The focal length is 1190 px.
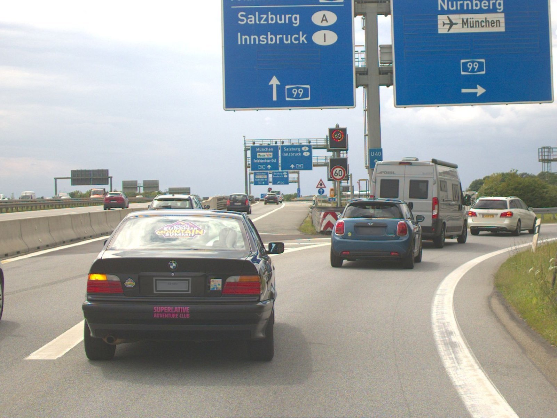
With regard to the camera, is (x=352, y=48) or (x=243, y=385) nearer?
(x=243, y=385)

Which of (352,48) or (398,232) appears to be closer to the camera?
(398,232)

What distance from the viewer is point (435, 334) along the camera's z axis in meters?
12.9

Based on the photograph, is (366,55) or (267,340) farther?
(366,55)

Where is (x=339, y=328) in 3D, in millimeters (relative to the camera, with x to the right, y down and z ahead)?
(690, 1335, 13382)

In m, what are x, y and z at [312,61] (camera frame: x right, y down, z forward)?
(1.49, -6.36, 51.88)

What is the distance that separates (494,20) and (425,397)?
1763 inches

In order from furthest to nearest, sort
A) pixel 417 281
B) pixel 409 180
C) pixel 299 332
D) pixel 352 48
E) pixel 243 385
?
pixel 352 48
pixel 409 180
pixel 417 281
pixel 299 332
pixel 243 385

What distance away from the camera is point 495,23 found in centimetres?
5191

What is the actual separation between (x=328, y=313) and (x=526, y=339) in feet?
10.8

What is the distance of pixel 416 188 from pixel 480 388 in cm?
2481

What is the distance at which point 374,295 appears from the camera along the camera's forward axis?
58.8ft

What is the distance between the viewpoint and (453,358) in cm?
1104

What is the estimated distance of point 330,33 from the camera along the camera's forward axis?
51830mm

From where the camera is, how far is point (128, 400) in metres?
8.75

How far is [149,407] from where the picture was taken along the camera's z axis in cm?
847

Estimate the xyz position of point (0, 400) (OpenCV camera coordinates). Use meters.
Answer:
(-2.02, 1.38, 8.70)

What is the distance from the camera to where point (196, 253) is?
9955 mm

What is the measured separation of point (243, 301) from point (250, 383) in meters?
0.66

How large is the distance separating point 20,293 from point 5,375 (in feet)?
26.6

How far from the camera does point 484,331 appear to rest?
13.2 meters

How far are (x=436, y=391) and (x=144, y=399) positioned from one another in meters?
2.23

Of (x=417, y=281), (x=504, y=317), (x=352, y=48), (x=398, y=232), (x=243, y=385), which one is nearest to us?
(x=243, y=385)
